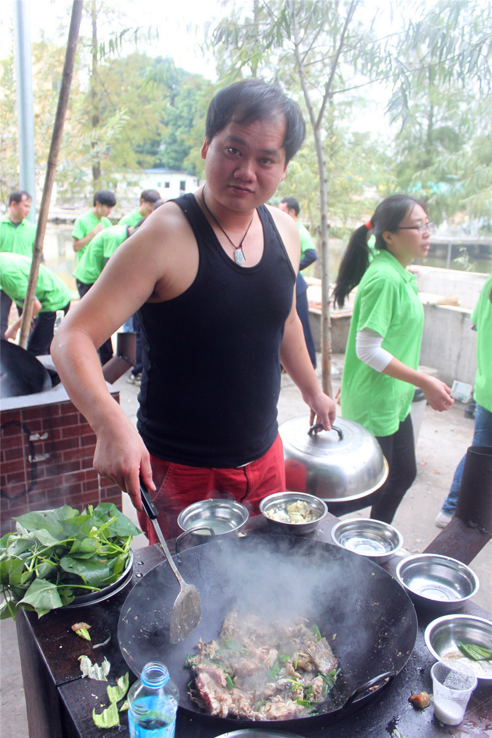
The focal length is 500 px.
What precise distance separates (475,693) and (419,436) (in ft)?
14.9

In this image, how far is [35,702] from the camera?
1501mm

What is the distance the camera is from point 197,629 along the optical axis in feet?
4.73

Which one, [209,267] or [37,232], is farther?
[37,232]

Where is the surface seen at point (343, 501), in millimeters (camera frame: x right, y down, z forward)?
(444, 604, 2299)

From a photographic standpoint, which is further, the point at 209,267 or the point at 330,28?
the point at 330,28

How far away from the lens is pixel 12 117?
757 cm

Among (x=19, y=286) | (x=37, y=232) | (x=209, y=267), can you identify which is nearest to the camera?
(x=209, y=267)

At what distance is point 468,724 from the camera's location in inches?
43.3

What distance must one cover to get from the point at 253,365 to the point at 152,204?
5.19 meters

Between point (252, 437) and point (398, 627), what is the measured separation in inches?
30.5

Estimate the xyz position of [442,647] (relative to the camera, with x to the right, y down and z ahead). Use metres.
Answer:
(0.52, 0.73, 1.33)

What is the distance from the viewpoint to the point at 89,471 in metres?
3.18

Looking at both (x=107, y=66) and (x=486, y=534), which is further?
(x=107, y=66)

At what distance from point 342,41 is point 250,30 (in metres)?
0.74

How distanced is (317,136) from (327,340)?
61.3 inches

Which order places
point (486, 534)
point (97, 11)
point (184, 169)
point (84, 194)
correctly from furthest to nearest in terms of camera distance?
point (184, 169) > point (84, 194) > point (97, 11) > point (486, 534)

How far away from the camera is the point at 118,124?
27.3 feet

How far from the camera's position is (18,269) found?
484 cm

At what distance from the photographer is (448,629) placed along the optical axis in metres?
1.37

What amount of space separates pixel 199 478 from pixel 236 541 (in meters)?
0.30

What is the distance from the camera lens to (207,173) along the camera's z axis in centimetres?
162

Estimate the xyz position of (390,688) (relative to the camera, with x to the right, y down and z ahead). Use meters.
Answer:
(0.34, 0.75, 1.19)
